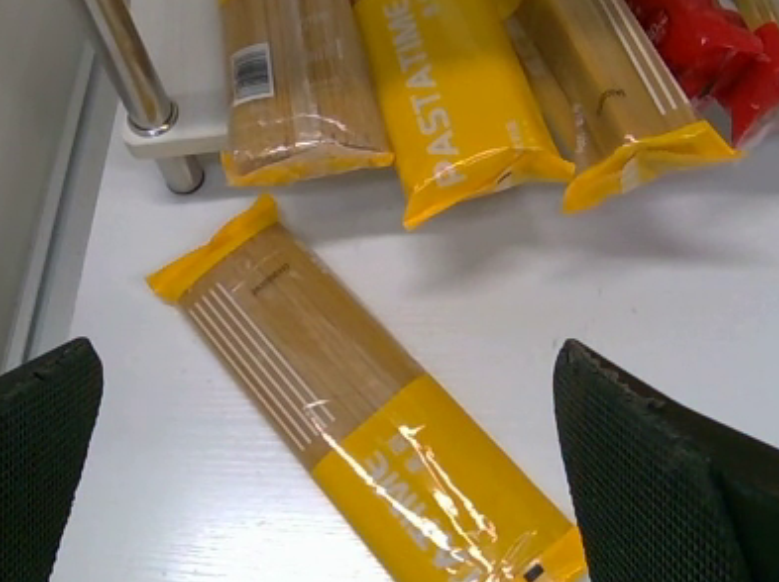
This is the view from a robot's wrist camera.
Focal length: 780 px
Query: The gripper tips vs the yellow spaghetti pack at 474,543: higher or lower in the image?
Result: higher
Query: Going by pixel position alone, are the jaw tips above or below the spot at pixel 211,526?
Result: above
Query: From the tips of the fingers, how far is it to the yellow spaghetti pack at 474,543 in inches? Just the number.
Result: 10.1
